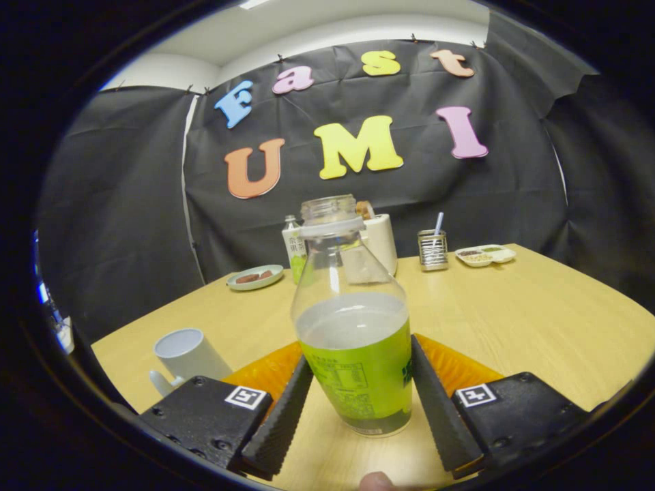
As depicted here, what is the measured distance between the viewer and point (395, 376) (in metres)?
0.101

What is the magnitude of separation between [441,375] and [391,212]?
732mm

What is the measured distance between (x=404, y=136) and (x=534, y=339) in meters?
0.827

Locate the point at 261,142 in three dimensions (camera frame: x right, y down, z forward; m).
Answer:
(-0.317, -0.529, 0.858)

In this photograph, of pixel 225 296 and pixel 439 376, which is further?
pixel 225 296

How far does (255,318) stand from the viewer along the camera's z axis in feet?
1.467

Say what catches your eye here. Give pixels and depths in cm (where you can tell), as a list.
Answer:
- small plate (256, 277)
- white cup (187, 354)
- orange coaster (275, 371): 10.3 cm
- bottle (353, 320): 10.1 cm
- tin (432, 250): 53.0 cm
- snack tray (485, 255): 48.2 cm

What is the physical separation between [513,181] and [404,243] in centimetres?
52.6

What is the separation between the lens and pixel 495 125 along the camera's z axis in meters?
0.541

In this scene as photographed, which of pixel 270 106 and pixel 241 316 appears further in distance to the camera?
pixel 270 106

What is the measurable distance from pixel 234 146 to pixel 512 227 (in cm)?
127.5

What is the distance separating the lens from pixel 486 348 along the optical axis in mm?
189

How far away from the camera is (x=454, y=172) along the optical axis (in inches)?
25.88

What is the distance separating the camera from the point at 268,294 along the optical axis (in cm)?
59.4

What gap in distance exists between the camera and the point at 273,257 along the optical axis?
0.905 meters

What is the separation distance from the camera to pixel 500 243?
0.636 m

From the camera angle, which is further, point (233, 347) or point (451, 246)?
point (451, 246)

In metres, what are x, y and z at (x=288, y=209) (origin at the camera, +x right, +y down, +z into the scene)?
(-0.157, -0.163, 0.861)
